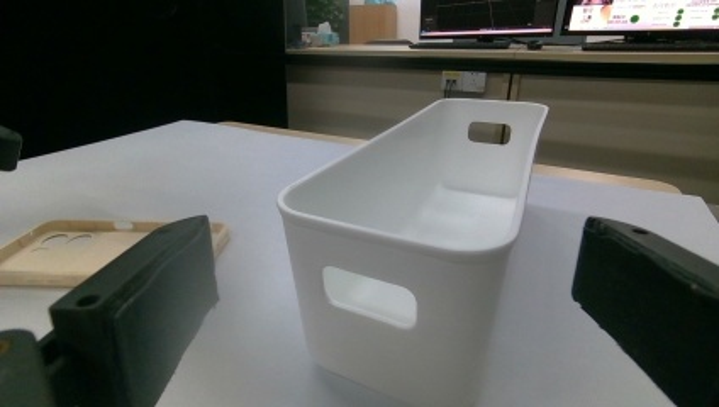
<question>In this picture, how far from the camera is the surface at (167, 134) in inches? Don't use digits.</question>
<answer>twenty-five inches</answer>
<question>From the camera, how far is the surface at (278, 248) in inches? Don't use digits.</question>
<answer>twelve inches</answer>
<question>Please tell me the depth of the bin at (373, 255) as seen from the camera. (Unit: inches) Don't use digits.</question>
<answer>five inches</answer>
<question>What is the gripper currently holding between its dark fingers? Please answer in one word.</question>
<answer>Nothing</answer>
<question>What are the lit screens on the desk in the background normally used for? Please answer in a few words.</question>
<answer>Displaying computer output</answer>
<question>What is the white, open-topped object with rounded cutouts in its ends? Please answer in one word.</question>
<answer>Bin</answer>
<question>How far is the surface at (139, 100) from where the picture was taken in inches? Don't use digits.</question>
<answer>fifty-eight inches</answer>
